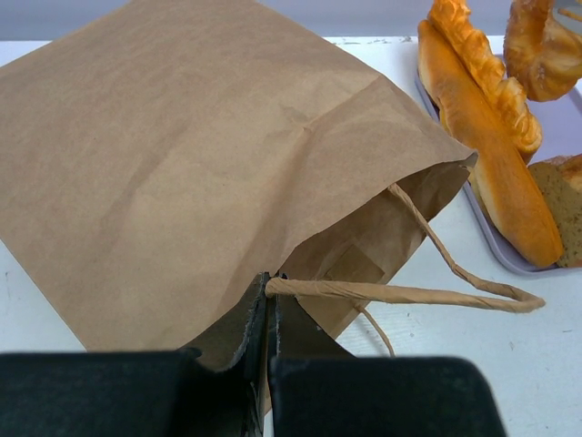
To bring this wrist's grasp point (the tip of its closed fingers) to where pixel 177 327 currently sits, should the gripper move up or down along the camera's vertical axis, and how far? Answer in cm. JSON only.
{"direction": "down", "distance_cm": 2.7}

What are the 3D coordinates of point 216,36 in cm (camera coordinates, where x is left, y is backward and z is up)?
(5.9, -26.1, 13.7)

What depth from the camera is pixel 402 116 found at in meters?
0.192

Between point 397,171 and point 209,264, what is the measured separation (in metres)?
0.102

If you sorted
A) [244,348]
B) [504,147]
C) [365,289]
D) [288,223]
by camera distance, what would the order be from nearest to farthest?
[244,348], [365,289], [288,223], [504,147]

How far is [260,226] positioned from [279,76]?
10.3cm

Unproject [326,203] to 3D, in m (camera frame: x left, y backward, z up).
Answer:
(-0.013, -0.160, 0.008)

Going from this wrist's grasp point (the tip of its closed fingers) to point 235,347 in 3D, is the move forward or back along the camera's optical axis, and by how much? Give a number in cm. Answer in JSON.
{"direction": "back", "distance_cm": 7.1}

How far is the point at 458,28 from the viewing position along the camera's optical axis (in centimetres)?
40.3

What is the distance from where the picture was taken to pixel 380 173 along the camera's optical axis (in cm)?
16.6

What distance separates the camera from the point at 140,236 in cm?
19.0

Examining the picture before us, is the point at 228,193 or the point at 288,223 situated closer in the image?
the point at 288,223

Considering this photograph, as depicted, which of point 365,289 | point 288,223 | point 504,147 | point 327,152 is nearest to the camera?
point 365,289

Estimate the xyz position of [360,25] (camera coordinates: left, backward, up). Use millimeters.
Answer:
(-93, -512, 284)

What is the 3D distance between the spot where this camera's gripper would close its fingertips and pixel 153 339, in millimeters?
74

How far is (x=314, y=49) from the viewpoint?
0.797 ft

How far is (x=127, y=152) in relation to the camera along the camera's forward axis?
21.3cm

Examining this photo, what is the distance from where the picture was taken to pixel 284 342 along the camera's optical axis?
0.079m

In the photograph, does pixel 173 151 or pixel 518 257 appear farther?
pixel 518 257

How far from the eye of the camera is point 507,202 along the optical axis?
348mm

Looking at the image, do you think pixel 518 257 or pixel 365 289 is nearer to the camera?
pixel 365 289

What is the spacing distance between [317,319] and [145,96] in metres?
0.226

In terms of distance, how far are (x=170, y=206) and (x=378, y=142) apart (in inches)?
4.57

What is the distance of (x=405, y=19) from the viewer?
50.9 centimetres

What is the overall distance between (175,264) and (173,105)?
108mm

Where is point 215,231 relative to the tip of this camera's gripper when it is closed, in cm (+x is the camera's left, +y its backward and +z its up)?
(3.4, -3.6, 1.9)

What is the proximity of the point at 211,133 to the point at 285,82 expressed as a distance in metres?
0.056
